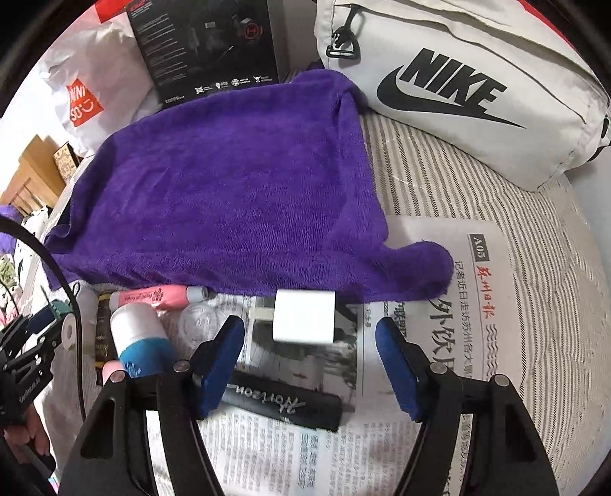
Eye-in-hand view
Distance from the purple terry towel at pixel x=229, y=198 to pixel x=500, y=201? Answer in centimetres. Approximately 23.8 cm
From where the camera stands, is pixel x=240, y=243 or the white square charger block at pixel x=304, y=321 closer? The white square charger block at pixel x=304, y=321
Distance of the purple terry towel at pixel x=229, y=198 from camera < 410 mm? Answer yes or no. Yes
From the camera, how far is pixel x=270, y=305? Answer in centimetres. Approximately 13.5 cm
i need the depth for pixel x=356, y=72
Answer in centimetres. Approximately 17.6 cm
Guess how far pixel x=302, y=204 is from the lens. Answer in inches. Approximately 6.3 in
